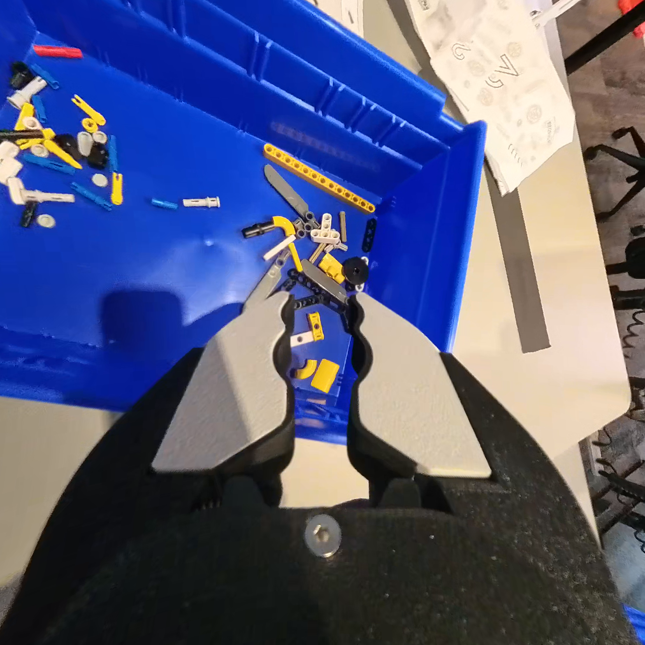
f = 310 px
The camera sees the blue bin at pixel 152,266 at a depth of 21.3 centimeters.
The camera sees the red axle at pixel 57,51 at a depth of 19.3 centimeters.
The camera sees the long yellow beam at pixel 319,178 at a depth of 25.6 centimeters.
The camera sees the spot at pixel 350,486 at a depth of 26.2 centimeters.
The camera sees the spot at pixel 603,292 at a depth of 41.4 centimeters.
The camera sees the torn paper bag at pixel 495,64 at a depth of 33.1 centimeters.
